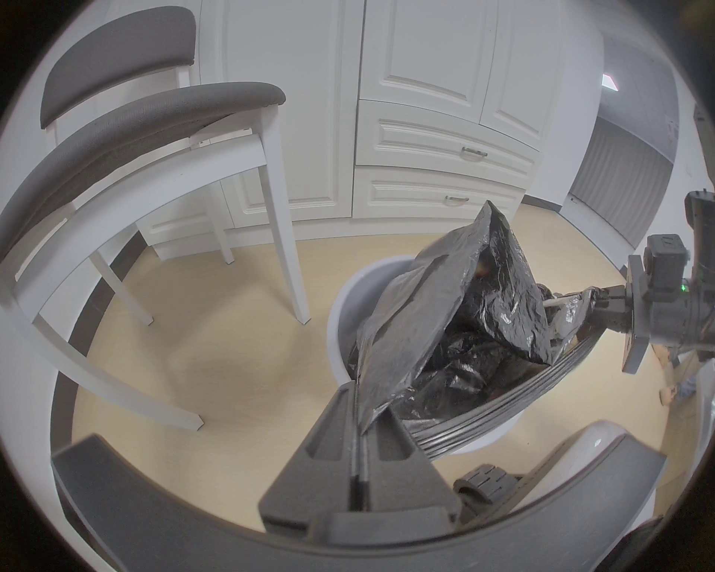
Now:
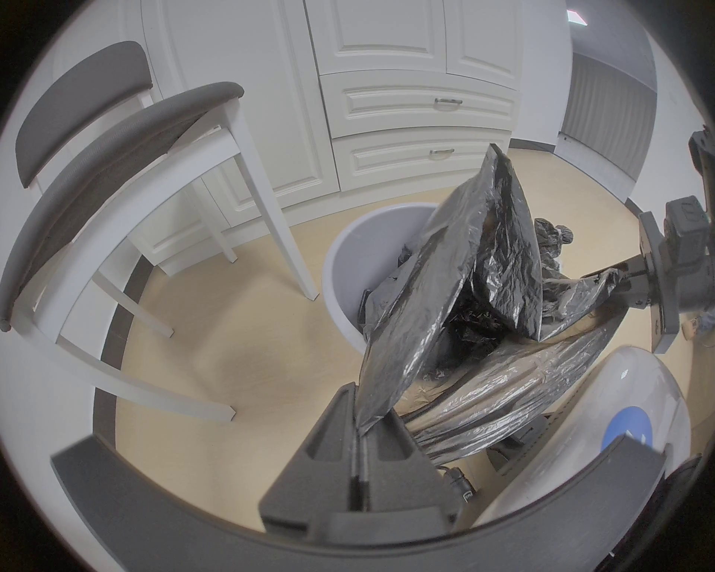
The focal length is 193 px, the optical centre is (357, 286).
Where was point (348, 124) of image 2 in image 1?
[374, 154]
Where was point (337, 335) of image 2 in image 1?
[323, 365]
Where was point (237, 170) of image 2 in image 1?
[256, 173]
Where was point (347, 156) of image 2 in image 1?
[366, 185]
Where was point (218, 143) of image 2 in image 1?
[246, 149]
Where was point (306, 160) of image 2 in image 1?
[325, 180]
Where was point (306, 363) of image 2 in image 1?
[285, 388]
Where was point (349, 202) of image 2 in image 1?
[357, 229]
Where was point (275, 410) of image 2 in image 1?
[245, 430]
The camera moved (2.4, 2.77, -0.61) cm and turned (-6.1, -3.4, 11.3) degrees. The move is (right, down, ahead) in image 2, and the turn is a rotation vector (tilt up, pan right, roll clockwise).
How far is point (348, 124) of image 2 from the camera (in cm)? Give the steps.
Match in image 1: (374, 154)
Lens distortion: too large to triangulate
Estimated depth ≈ 45.1 cm
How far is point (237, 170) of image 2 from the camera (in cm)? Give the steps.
Match in image 1: (256, 173)
Lens distortion: too large to triangulate
Estimated depth ≈ 45.6 cm
